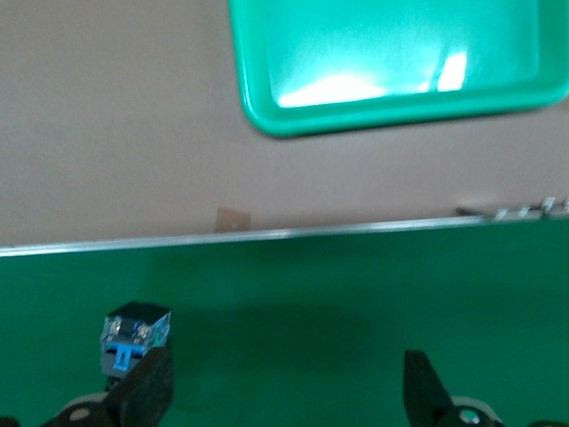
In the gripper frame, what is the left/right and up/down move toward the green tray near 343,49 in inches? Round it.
1 right and 7 up
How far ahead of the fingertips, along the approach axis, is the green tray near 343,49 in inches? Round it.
7
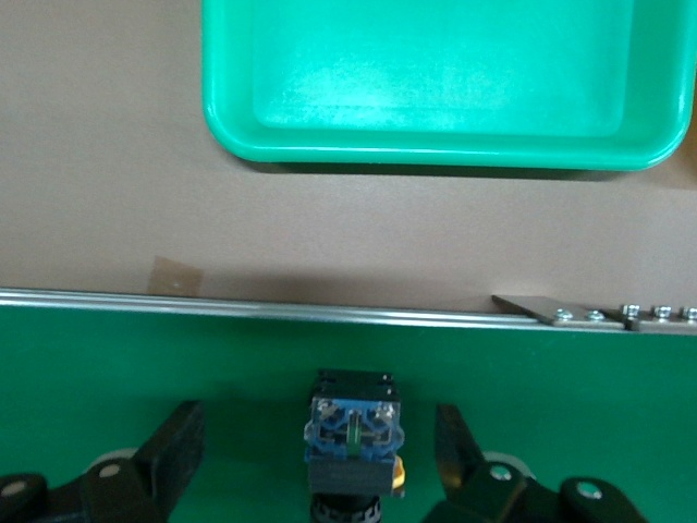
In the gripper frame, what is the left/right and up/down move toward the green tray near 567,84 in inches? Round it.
5 right and 6 up
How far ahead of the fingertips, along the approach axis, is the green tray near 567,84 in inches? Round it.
4
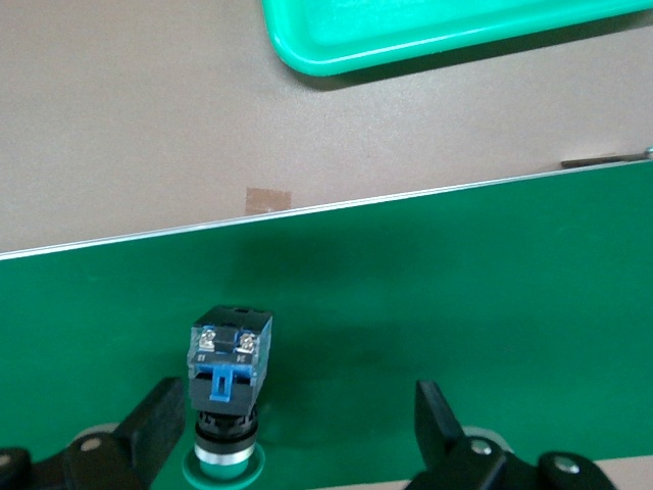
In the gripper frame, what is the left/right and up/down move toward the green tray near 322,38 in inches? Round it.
0 right and 7 up
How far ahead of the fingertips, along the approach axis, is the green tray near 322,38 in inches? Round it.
4
